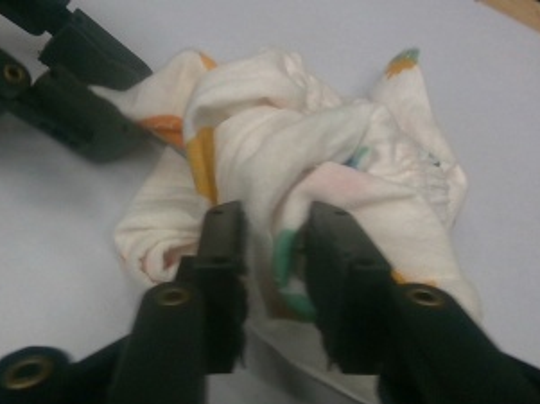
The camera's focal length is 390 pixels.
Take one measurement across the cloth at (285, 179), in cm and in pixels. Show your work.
True size ≈ 8.7 cm
Opposite edges: (271, 51), (306, 370)
Size in the image = √((306 − 271)² + (370 − 51)²) = 321 px
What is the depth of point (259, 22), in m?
0.214
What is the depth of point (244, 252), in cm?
8.2
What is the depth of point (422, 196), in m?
0.086
